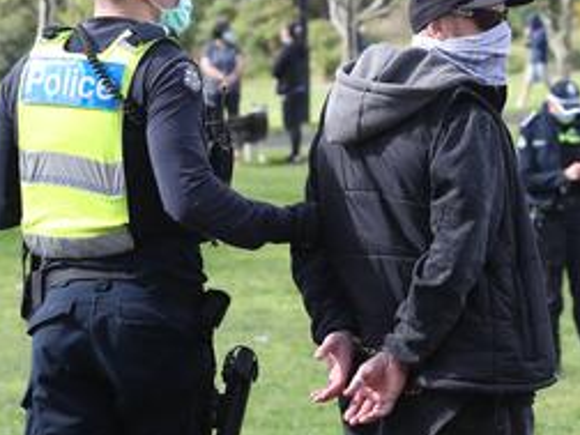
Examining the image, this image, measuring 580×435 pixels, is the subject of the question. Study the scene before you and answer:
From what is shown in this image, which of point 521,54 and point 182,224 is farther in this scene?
point 521,54

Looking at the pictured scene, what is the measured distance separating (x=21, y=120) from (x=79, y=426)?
85cm

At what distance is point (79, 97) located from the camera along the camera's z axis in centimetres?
588

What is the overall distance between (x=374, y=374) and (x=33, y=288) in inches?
40.4

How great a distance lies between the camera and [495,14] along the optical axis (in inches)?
226

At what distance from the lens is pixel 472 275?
551 centimetres

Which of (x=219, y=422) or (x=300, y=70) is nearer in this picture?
(x=219, y=422)

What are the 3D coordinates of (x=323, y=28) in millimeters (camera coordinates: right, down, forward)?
(923, -5189, 60907)

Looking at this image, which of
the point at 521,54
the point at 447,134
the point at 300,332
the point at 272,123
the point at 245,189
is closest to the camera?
the point at 447,134

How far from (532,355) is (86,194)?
1252 mm

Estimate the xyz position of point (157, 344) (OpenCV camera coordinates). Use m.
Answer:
(-0.35, 0.33, 5.82)

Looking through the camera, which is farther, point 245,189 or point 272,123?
point 272,123

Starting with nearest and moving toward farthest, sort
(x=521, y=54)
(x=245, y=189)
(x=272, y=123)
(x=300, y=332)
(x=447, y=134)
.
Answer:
(x=447, y=134) → (x=300, y=332) → (x=245, y=189) → (x=272, y=123) → (x=521, y=54)

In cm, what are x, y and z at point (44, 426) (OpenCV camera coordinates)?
(-65, 56, 592)

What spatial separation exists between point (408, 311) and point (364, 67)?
2.16 ft

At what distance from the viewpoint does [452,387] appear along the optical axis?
5616mm

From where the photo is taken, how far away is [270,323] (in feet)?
60.7

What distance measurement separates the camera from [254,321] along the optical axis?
18647 mm

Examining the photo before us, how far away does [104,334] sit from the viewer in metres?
5.79

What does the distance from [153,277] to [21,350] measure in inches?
413

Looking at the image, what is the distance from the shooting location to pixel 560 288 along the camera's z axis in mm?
15760

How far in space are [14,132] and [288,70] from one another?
24487mm

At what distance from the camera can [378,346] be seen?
5761 mm
